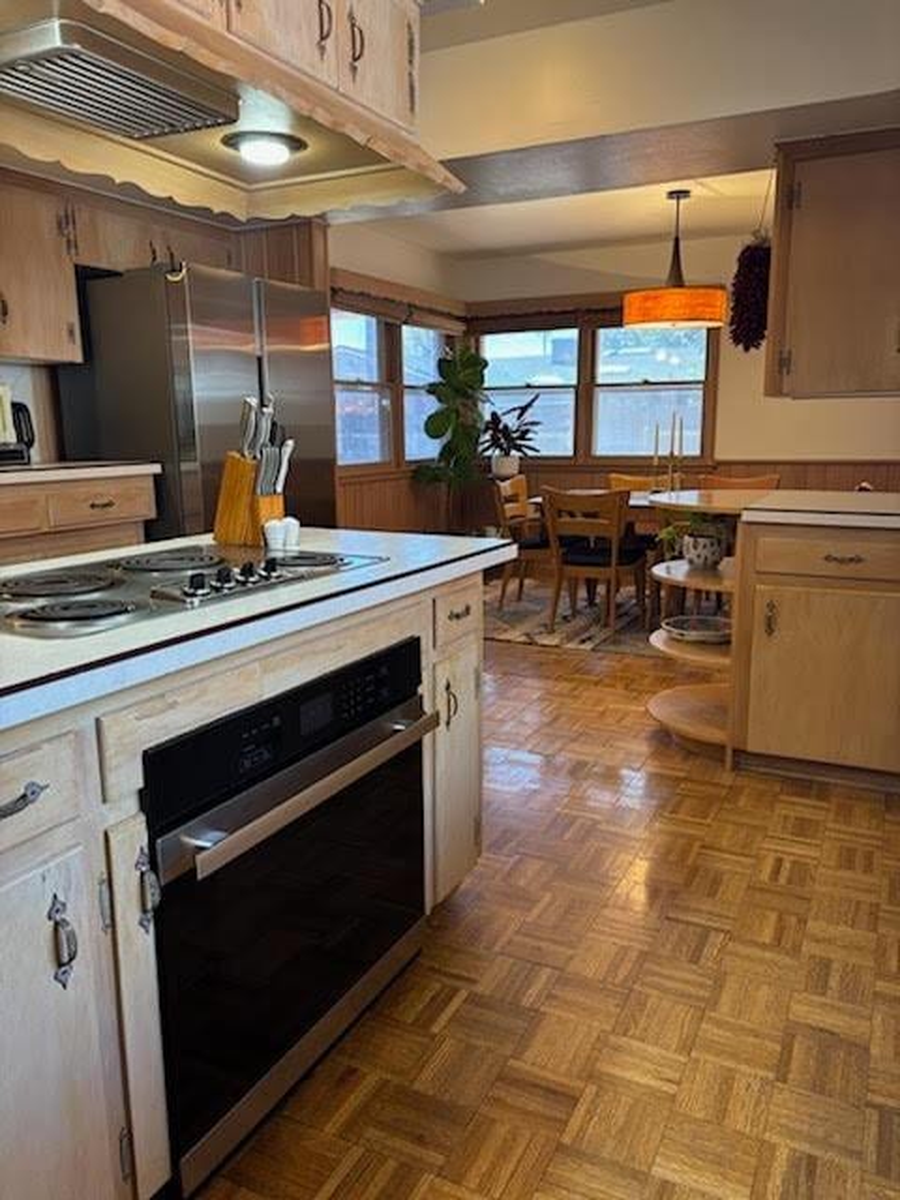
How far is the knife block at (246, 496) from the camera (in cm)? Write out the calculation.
Edge pixels: (237, 452), (238, 548)
Actual size ≈ 22.3 cm
Apparent size = √((238 - 237)² + (548 - 452)²) = 96 px
Focal length ≈ 890 px
Depth = focal length × actual size / apparent size = 890 × 22.3 / 96 = 206.7 cm
